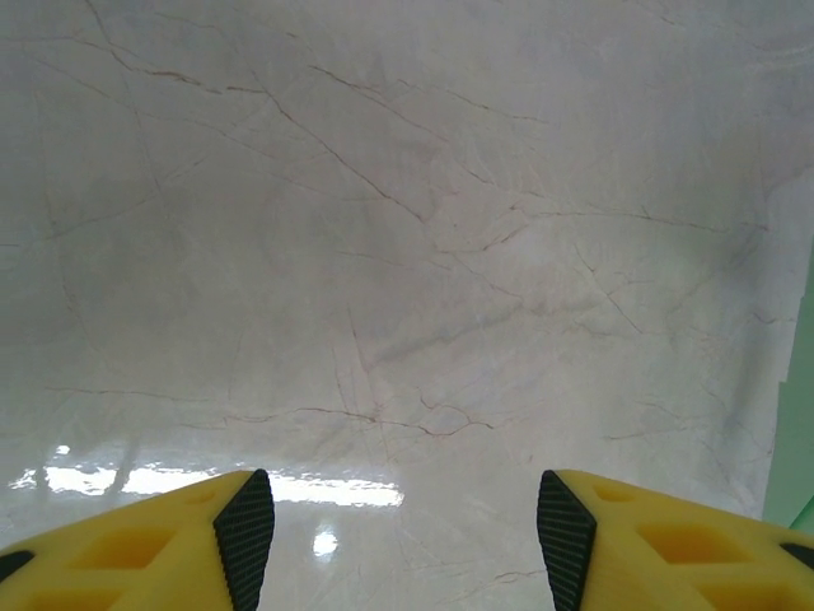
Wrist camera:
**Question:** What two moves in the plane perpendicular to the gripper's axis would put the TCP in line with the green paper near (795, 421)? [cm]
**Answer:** right: 24.7, then down: 12.8

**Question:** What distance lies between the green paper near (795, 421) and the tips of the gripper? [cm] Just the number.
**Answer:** 33.0

